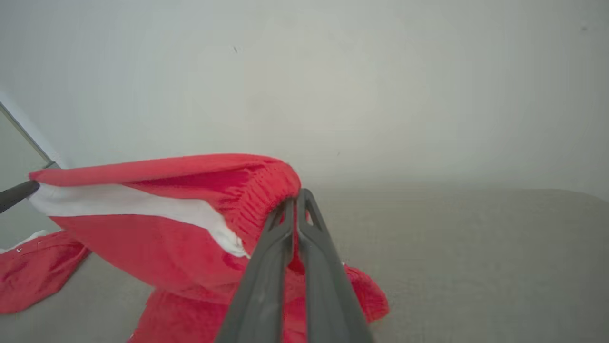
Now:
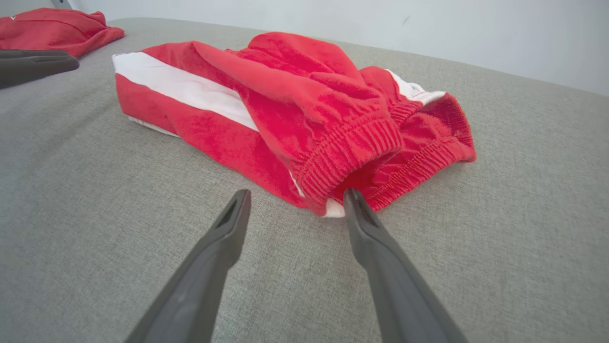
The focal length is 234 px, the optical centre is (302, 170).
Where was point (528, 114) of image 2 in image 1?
[454, 277]
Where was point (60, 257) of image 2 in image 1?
out of view
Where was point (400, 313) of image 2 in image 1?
on the gripper
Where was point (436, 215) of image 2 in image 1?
out of view
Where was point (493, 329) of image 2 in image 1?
out of view
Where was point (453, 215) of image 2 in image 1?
out of view
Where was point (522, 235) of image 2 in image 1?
out of view
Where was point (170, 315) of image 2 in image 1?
on the gripper
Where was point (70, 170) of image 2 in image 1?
out of view
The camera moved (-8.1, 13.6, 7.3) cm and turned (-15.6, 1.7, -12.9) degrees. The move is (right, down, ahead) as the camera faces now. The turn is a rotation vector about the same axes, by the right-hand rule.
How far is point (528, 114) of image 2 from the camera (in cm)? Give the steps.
In image 1: (454, 277)
Lens distortion: too large to triangulate
Depth by eye ≈ 21.9 cm
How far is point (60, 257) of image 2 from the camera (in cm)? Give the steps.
In image 1: out of view, so can't triangulate
Depth by eye ≈ 15.1 cm
